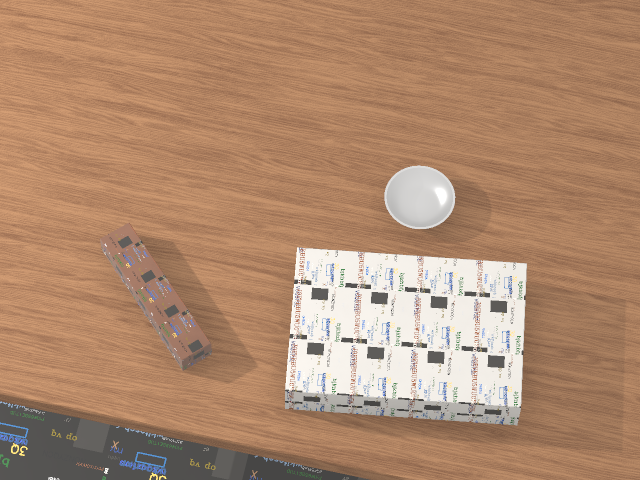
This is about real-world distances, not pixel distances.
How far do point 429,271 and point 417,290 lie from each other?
0.032m

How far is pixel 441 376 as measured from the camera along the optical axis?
324.2 centimetres

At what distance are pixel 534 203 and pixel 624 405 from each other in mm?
310

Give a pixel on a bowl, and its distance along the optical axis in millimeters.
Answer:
(419, 197), 3415 millimeters

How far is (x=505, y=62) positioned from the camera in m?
3.511

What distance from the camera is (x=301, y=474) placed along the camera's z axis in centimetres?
416.5

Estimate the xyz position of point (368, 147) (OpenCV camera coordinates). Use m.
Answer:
(0.066, -0.125, 3.452)

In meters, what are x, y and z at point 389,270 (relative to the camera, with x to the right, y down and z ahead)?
(0.090, 0.040, 3.305)

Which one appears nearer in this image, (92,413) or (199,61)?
(92,413)

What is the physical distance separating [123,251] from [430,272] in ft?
1.324

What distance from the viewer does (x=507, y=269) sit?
330.7 centimetres

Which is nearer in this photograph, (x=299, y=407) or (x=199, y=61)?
(x=299, y=407)

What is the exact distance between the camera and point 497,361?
3.251 metres

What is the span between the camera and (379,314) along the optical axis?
327.8cm

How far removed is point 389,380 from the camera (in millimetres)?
3238

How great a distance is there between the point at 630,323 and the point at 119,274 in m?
0.675

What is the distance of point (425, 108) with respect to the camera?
3479 mm
